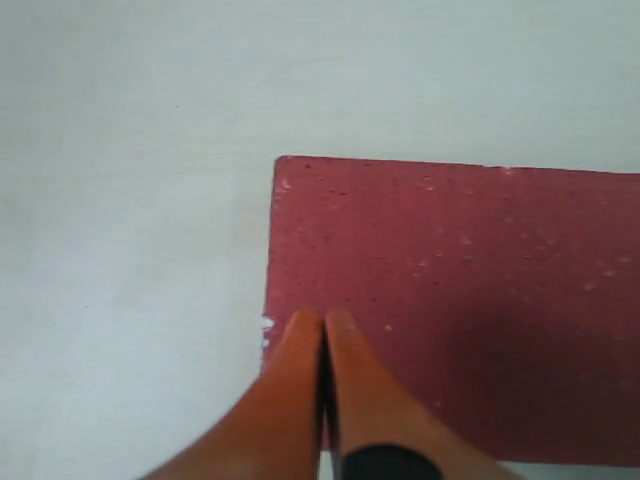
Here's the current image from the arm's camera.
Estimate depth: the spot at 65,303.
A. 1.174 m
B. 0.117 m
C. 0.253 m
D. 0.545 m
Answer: C.
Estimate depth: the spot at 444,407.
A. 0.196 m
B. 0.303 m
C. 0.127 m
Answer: A.
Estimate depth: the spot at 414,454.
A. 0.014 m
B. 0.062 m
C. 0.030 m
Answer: B.
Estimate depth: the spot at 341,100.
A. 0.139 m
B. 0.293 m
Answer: B.
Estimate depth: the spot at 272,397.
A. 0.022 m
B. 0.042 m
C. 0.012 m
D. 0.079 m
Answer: D.
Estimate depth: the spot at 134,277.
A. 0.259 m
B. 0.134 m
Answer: A.
